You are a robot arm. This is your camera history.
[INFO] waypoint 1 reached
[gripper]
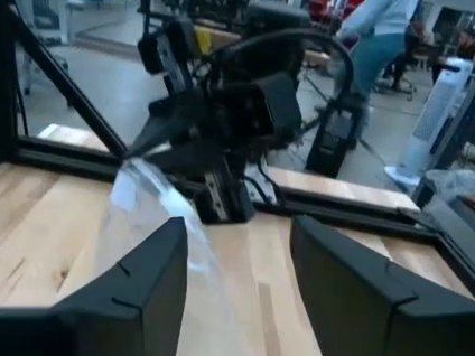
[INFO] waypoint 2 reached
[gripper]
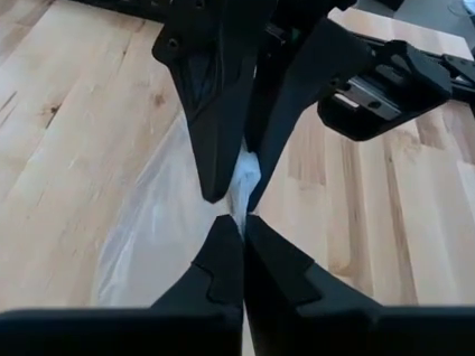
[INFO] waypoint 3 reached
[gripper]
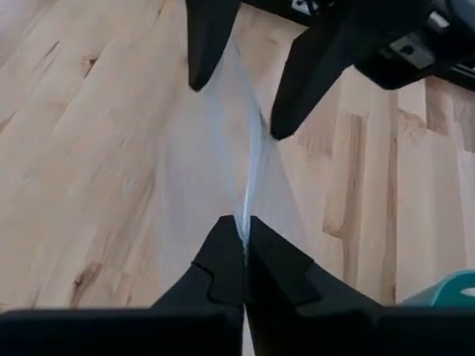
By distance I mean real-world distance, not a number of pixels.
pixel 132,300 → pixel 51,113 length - 0.22 m
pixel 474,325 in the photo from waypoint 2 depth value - 0.04 m
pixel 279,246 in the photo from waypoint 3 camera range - 0.08 m
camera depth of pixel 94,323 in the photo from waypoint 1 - 0.04 m
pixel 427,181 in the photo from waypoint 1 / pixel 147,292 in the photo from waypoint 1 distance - 1.99 m
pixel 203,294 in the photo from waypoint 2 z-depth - 0.06 m
